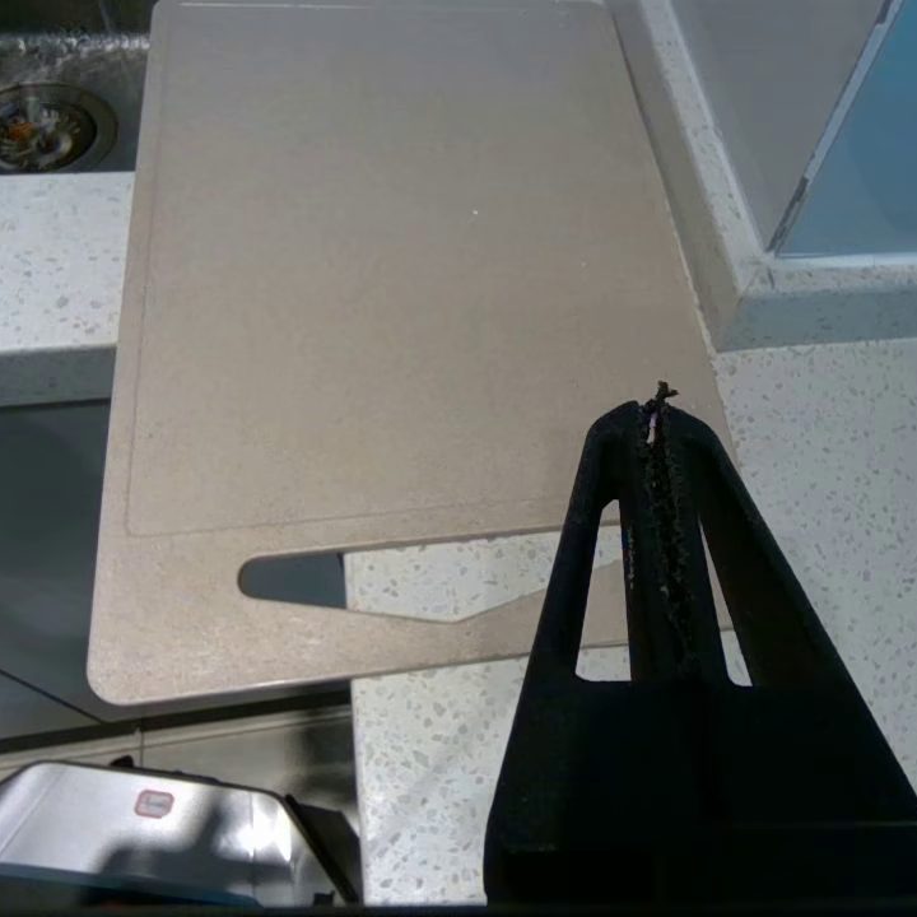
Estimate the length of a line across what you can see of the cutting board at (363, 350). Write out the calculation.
Real size ≈ 24.4 cm
Opposite edges: (117, 353), (704, 348)
Size in pixels = sqrt((704 - 117)^2 + (353 - 348)^2) = 587 px
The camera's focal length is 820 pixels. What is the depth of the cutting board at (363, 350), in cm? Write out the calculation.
Distance from the camera = focal length * real size / size in pixels = 820 * 24.4 / 587 = 34.1 cm
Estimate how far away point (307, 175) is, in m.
0.377
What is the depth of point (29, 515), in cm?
46.0
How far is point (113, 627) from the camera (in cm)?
27.7
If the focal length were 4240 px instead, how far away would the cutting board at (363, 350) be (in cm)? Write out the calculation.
Distance from the camera = focal length * real size / size in pixels = 4240 * 24.4 / 587 = 176.2 cm
